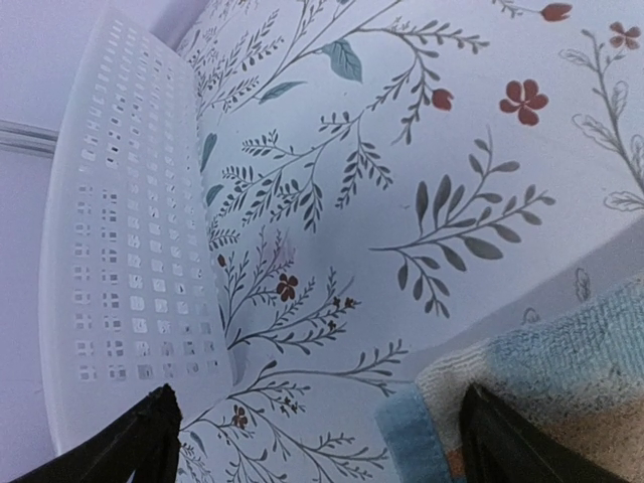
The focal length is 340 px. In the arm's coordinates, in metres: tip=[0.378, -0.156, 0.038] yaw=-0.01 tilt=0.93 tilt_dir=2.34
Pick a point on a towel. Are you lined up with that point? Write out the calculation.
Towel: pixel (571, 371)
Spot straight below the gripper: (385, 385)
Error right in the picture ≈ 0.066 m
Error up in the picture ≈ 0.011 m
Picture right, in the arm's axes = (cos(yaw), sin(yaw)) = (cos(-0.01), sin(-0.01)) = (1.000, -0.010)
Picture up, in the arm's axes = (-sin(yaw), cos(yaw)) = (0.010, 1.000)
Move = error right × picture right + error up × picture up = 0.066 × (1.000, -0.010) + 0.011 × (0.010, 1.000) = (0.066, 0.010) m
New position = tip + move = (0.378, -0.156) + (0.066, 0.010) = (0.444, -0.146) m
Length of the move = √(0.066² + 0.010²) = 0.067 m
Lined up (within 0.02 m)? 0.067 ≥ 0.02, so no
